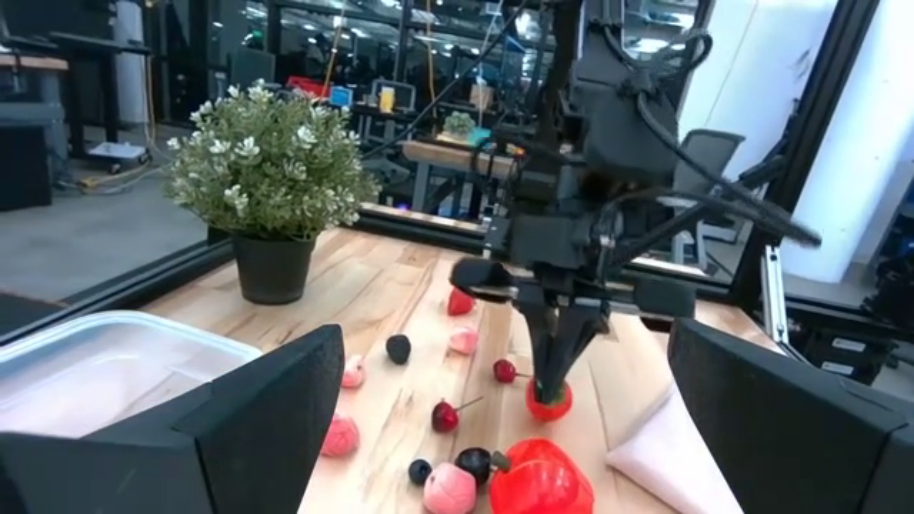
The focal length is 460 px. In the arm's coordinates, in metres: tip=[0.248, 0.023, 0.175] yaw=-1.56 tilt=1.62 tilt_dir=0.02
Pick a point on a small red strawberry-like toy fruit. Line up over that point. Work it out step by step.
Small red strawberry-like toy fruit: at (550, 400)
Where the gripper would land: below the picture
Error right in the picture ≈ 0.085 m
Error up in the picture ≈ 0.215 m
Picture right, in the arm's axes = (cos(yaw), sin(yaw)) = (cos(-1.56), sin(-1.56)) = (0.011, -1.000)
Picture up, in the arm's axes = (-sin(yaw), cos(yaw)) = (1.000, 0.011)
Move = error right * picture right + error up * picture up = 0.085 * (0.011, -1.000) + 0.215 * (1.000, 0.011) = (0.216, -0.083) m
New position = tip + move = (0.248, 0.023) + (0.216, -0.083) = (0.464, -0.060) m
Distance to move = sqrt(0.216^2 + (-0.083)^2) = 0.231 m
Lined up before the move (within 0.02 m)? 0.231 >= 0.02, so no
